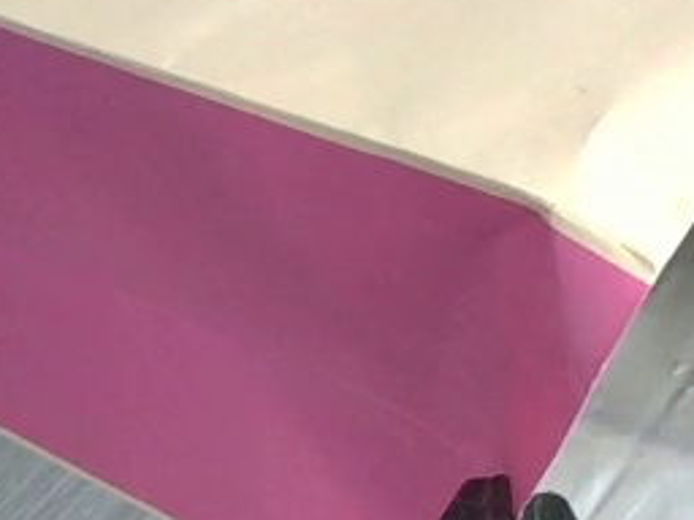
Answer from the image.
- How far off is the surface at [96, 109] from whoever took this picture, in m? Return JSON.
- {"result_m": 0.142}
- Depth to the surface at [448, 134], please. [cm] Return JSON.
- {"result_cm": 11.6}
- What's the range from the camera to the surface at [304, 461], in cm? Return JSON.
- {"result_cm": 16.1}
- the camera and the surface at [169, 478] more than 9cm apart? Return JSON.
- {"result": true}
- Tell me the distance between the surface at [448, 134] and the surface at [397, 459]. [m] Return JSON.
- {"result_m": 0.048}
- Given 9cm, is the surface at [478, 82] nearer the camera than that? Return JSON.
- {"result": false}
